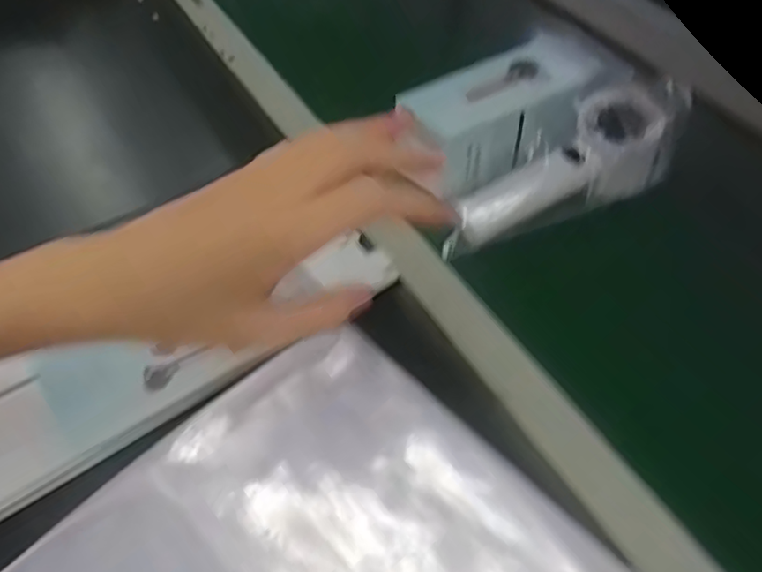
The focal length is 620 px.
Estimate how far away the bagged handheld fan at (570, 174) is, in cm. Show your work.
Edge pixels: (442, 256), (688, 88)
True size ~ 21.1 cm
Size in the image = sqrt((688 - 442)**2 + (256 - 88)**2) = 298 px
Depth = focal length * true size / size in the image = 620 * 21.1 / 298 = 43.9 cm
